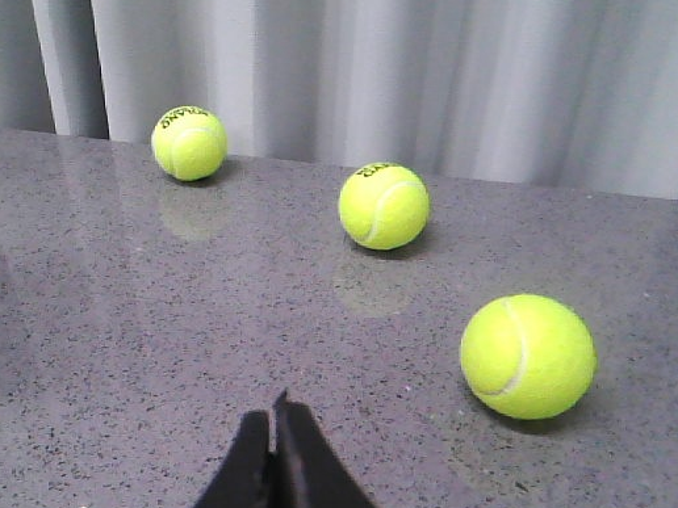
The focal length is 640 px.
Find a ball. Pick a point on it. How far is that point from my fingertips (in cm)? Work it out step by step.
Where the fingertips would meet: pixel (278, 454), depth ≈ 11.7 cm
Ball: pixel (527, 352), depth ≈ 32.2 cm
Forward = object depth - fingertip depth = 32.2 - 11.7 = 20.5 cm
Right of the fingertips ≈ 12.5 cm
Down from the fingertips ≈ 0.4 cm
Distance = sqrt(forward^2 + right^2 + down^2) = sqrt(20.5^2 + 12.5^2 + 0.4^2) = 24.0 cm
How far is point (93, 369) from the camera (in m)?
0.38
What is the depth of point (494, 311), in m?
0.34
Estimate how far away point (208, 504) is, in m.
0.08
